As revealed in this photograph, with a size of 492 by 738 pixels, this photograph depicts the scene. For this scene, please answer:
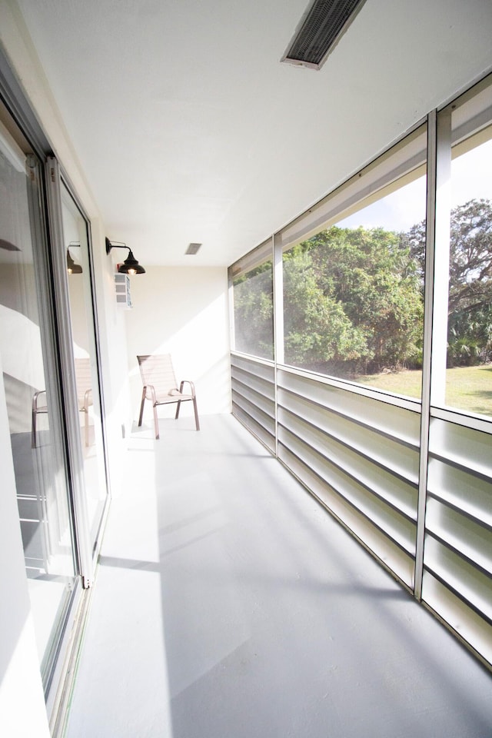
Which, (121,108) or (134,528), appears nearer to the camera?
(121,108)

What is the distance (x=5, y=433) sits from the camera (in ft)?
2.77

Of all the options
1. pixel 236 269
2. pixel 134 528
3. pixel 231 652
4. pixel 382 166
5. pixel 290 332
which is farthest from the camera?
pixel 236 269

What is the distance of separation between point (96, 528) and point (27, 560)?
133 centimetres

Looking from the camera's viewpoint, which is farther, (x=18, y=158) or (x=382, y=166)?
(x=382, y=166)

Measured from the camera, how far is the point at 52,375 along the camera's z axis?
1650 mm

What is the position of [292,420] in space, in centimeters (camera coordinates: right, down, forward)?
(45, 50, 349)

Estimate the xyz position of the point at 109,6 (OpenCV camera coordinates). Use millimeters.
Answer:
(-380, -1009, 1011)

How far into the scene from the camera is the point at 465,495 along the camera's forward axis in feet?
5.22

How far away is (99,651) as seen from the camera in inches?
62.4

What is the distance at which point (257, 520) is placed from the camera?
2672mm

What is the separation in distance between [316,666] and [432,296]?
5.51 ft

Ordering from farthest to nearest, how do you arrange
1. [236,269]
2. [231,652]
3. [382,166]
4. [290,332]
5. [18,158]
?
[236,269], [290,332], [382,166], [231,652], [18,158]

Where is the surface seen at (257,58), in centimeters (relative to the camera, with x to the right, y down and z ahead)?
(4, -106, 124)

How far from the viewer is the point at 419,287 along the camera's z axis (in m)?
2.12

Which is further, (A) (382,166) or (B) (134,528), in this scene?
(B) (134,528)

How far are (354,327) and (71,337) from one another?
2160 millimetres

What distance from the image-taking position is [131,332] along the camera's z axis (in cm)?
529

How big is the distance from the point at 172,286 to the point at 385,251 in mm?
3552

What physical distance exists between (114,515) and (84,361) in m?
1.21

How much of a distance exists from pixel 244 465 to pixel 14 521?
9.69ft

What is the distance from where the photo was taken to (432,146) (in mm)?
1616

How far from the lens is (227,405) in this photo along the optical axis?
230 inches
